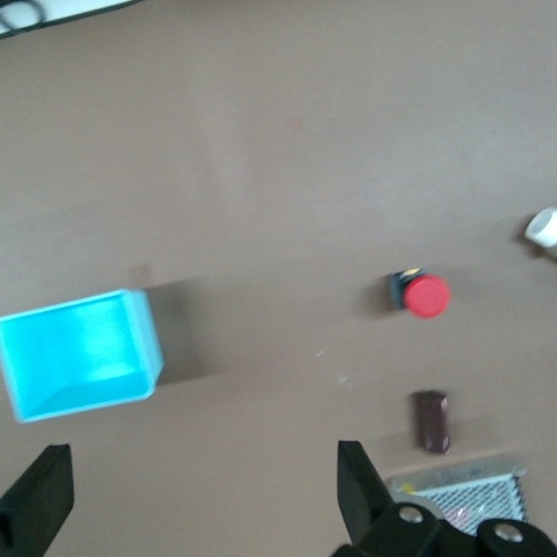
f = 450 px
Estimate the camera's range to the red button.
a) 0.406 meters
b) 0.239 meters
a
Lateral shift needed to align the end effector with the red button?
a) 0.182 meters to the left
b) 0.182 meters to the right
b
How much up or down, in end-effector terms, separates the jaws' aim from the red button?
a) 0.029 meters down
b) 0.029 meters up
b
